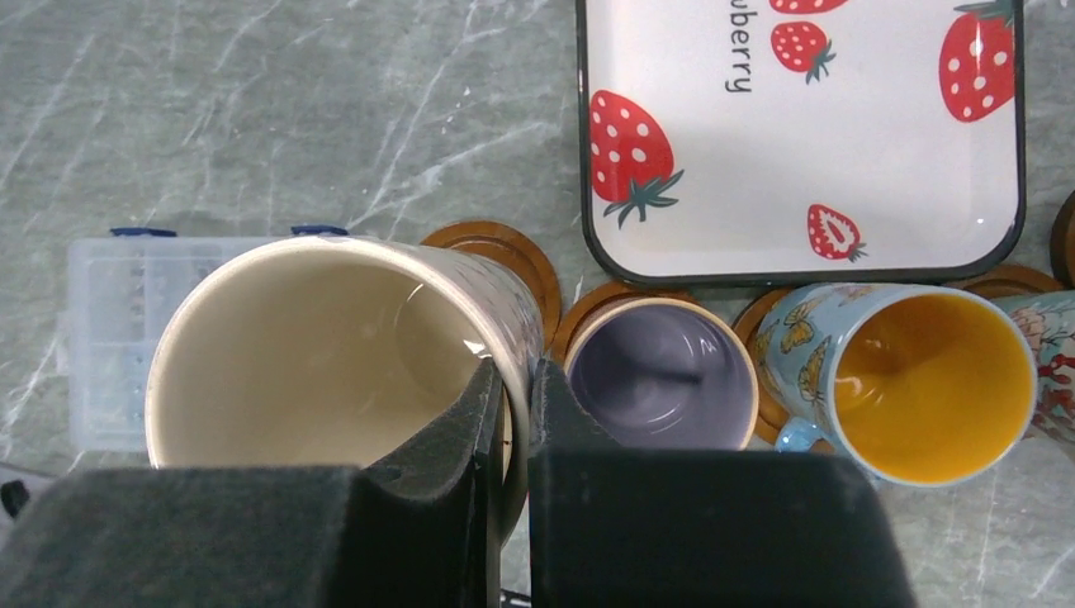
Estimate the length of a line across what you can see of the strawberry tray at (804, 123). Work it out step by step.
Actual size: about 26.5 cm
Edge pixels: (582, 142), (1022, 142)
Apparent size = 1022 - 582 = 440 px
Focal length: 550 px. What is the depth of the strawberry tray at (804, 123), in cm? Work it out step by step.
Depth = focal length * actual size / apparent size = 550 * 26.5 / 440 = 33.1 cm
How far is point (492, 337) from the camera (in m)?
0.12
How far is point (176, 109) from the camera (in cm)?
38.0
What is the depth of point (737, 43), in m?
0.35
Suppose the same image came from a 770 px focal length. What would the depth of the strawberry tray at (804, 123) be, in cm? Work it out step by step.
Depth = focal length * actual size / apparent size = 770 * 26.5 / 440 = 46.4 cm
